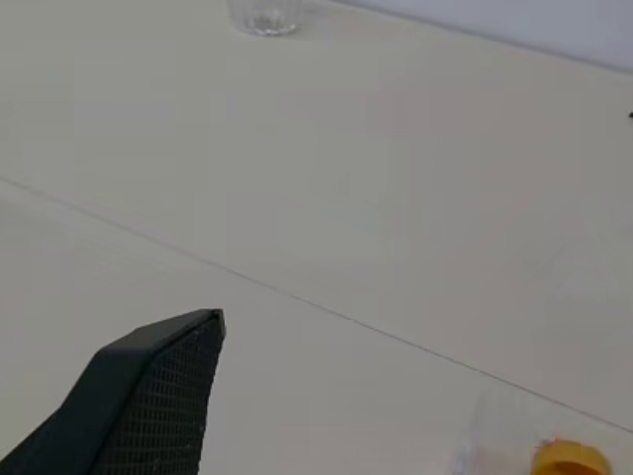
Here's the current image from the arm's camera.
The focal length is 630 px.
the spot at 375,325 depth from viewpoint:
30.4cm
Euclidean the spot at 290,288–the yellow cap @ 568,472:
15.7cm
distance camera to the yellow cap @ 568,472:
23.2cm
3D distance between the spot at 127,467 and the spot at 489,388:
23.5cm
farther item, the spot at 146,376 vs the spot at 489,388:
The spot at 489,388
